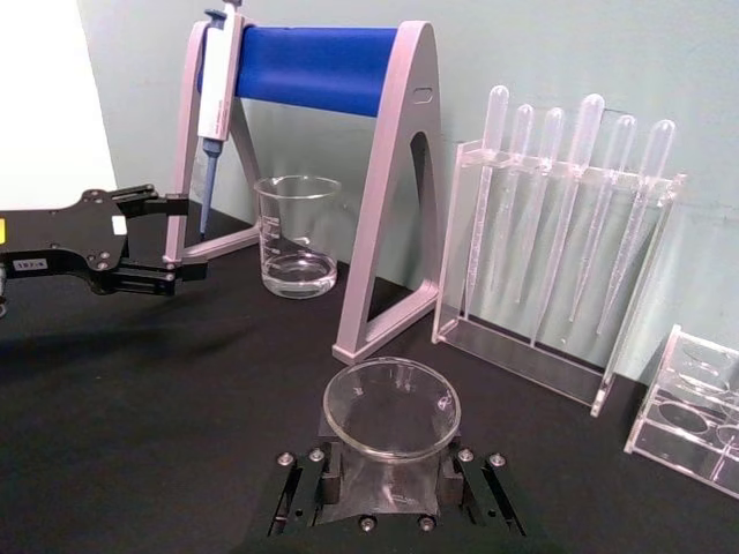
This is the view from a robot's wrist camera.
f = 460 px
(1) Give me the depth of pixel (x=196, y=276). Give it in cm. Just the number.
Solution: 33.5
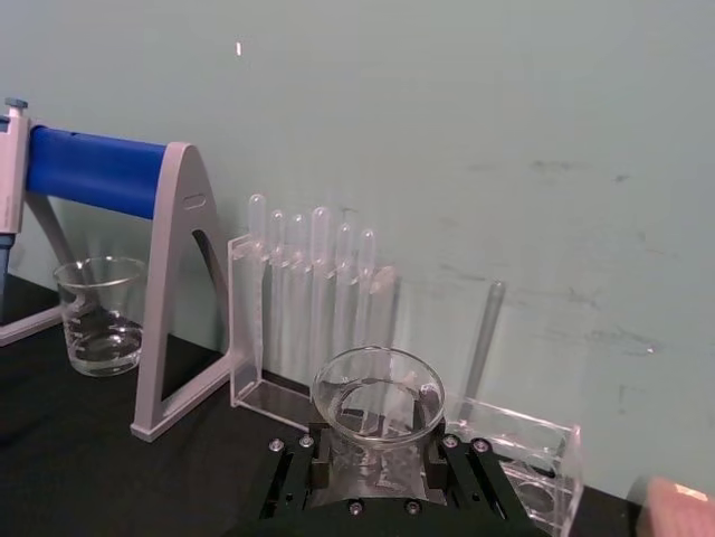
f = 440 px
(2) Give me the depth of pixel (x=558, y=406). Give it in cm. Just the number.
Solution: 40.1
